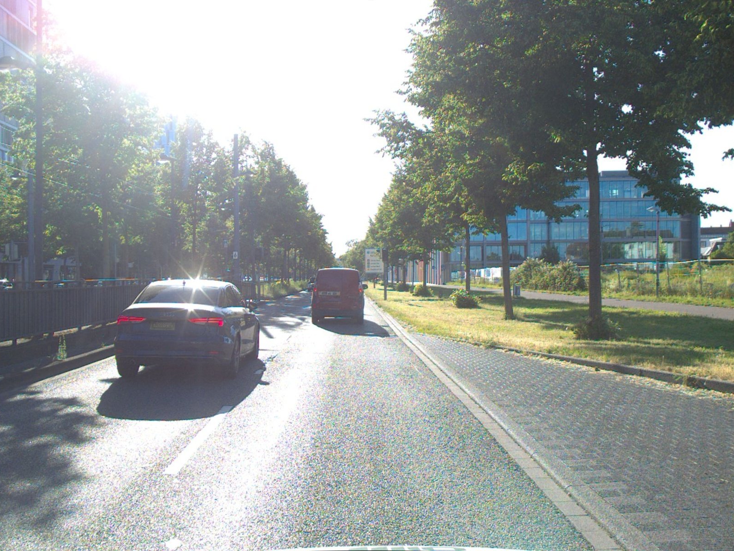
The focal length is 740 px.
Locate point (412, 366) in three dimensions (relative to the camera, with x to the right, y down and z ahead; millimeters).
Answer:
(813, 1555, 13304)

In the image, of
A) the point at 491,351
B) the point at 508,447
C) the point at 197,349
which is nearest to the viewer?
the point at 508,447

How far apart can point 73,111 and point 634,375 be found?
14.3m

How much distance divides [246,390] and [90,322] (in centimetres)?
606

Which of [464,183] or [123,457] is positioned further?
[464,183]

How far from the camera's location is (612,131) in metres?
15.7

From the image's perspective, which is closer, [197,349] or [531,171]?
[197,349]

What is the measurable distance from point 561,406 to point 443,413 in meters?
1.37

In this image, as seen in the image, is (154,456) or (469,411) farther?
(469,411)

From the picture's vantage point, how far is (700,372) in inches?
381

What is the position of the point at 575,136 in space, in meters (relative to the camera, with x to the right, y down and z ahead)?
(4.53, -2.90, 16.13)

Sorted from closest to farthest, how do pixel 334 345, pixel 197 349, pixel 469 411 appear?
pixel 469 411 < pixel 197 349 < pixel 334 345

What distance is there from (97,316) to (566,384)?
382 inches

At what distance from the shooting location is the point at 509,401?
902 centimetres

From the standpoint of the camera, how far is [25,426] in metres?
7.70

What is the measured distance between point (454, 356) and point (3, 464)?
9.59 meters

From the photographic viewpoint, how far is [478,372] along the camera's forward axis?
11.9m

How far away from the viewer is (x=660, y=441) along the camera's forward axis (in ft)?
22.1

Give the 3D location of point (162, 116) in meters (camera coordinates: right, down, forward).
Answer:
(-5.06, -3.74, 18.31)

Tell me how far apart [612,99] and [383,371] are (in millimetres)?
9080

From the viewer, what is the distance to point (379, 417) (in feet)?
27.1

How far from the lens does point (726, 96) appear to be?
9306 millimetres

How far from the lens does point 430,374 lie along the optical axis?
12.2m
